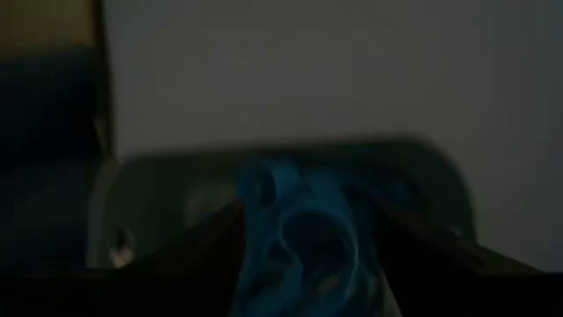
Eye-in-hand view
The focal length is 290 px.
**Question:** Say the depth of the spot at <290, 99>. In inches, please.
**Answer:** Around 9.0 in

**Question:** Say the depth of the spot at <145, 189>. In inches, please.
**Answer:** Around 7.6 in

**Question:** Say the depth of the spot at <462, 244>. In inches, please.
**Answer:** Around 2.8 in

**Question:** Say the depth of the spot at <547, 113>. In inches, please.
**Answer:** Around 7.3 in

**Question:** Say the depth of the spot at <207, 231>. In inches, please.
**Answer:** Around 2.9 in

**Question:** Say the depth of the spot at <397, 223>. In inches, please.
**Answer:** Around 3.4 in

**Question:** Could you estimate how far the spot at <533, 155> is from the camera, in inches?
**Answer:** Around 7.3 in

